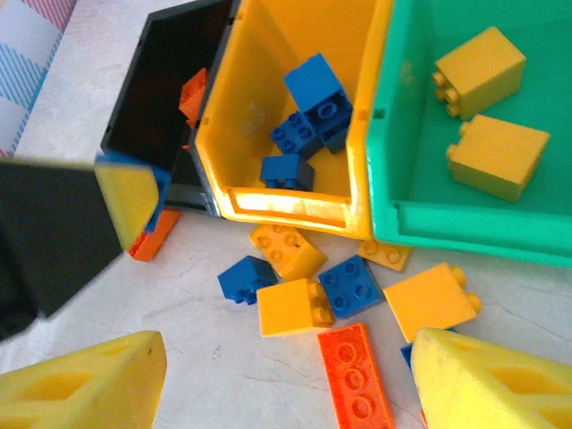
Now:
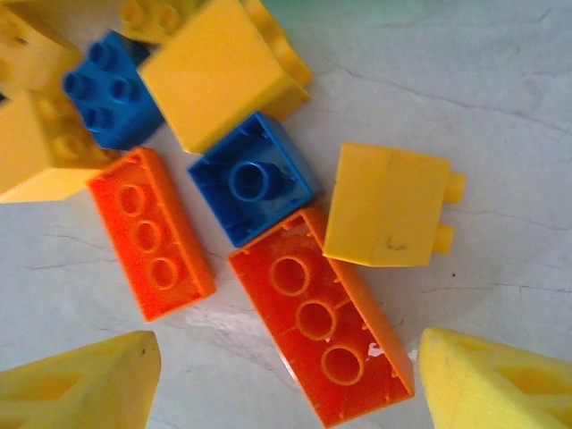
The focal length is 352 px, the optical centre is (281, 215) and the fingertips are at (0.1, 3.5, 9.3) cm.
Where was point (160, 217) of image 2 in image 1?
[366, 370]
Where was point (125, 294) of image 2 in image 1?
[318, 415]
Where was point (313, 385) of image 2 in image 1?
out of view
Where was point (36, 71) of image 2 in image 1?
[299, 261]
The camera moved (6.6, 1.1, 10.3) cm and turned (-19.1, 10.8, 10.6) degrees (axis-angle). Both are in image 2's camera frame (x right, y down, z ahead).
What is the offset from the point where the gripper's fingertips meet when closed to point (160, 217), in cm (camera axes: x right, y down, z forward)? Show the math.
Match in image 1: (366, 370)
Lens distortion: small
With the camera's turn undone = (366, 370) rotated by (19.1, -10.8, -10.6) degrees = (308, 231)
Shift in x = 308 − 160 = 148 px
Pixels from centre = 308 − 281 = 27 px
Depth = (focal length × move right − pixels from centre × move ahead) ÷ shift = (352 × 6.6 − 27 × 10.3) ÷ 148 = (2323.2 − 278.1) ÷ 148 = 2045.1 ÷ 148 = 13.8 cm
Right of the camera = (x − centre x) × depth ÷ focal length = (160 − 281) × 13.8 ÷ 352 = -4.7 cm
Down from the camera = (y − centre y) × depth ÷ focal length = (217 − 215) × 13.8 ÷ 352 = 0.1 cm
From the fingertips = (right, down, depth) − fingertips = (-4.7, 0.1, 13.8) − (0.1, 3.5, 9.3) = (-4.8, -3.4, 4.5) cm
Is that point where the fingertips would close? no
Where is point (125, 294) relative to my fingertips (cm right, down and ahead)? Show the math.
Match in image 1: (318, 415)
Lens distortion: small
With the camera's turn undone = (318, 415) rotated by (19.1, -10.8, -10.6) degrees = (273, 277)
Shift in x = 273 − 125 = 148 px
Pixels from centre = 273 − 281 = -8 px
Depth = (focal length × move right − pixels from centre × move ahead) ÷ shift = (352 × 6.6 − (-8) × 10.3) ÷ 148 = (2323.2 − (-82.4)) ÷ 148 = 2405.6 ÷ 148 = 16.3 cm
Right of the camera = (x − centre x) × depth ÷ focal length = (125 − 281) × 16.3 ÷ 352 = -7.2 cm
Down from the camera = (y − centre y) × depth ÷ focal length = (294 − 215) × 16.3 ÷ 352 = 3.7 cm
From the fingertips = (right, down, depth) − fingertips = (-7.2, 3.7, 16.3) − (0.1, 3.5, 9.3) = (-7.3, 0.2, 7.0) cm
Is that point where the fingertips would close? no
